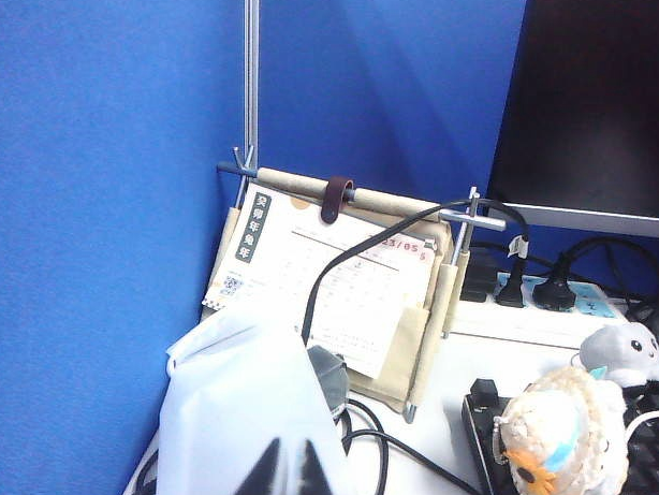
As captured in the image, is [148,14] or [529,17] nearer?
[148,14]

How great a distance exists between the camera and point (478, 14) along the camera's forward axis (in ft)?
1.591

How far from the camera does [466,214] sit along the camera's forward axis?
14.16 inches

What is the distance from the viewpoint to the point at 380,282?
0.375 m

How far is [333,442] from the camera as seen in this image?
25.2cm

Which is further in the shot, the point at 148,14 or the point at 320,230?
the point at 320,230

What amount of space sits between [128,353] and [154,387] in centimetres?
5.4

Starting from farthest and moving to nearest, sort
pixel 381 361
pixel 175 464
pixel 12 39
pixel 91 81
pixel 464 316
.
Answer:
pixel 464 316
pixel 381 361
pixel 175 464
pixel 91 81
pixel 12 39

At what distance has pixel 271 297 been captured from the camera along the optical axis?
397 millimetres

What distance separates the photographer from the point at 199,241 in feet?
1.327

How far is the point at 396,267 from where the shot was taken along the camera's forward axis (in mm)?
373

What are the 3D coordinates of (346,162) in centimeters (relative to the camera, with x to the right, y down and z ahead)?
(1.9, -9.8, 56.0)

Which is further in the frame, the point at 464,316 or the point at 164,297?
the point at 464,316

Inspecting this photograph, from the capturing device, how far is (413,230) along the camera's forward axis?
37.3 centimetres

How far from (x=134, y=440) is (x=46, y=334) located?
5.20 inches

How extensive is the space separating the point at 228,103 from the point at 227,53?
4.4 centimetres

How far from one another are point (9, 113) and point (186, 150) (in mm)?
184

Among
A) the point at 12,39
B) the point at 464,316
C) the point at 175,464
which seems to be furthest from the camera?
the point at 464,316

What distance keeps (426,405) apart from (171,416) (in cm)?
19.4

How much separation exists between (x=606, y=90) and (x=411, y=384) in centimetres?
26.4

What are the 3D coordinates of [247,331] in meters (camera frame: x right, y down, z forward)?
(-0.061, 0.063, 0.366)

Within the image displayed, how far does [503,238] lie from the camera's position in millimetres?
486

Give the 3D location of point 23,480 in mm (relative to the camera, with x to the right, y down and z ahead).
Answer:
(-123, 94, 197)
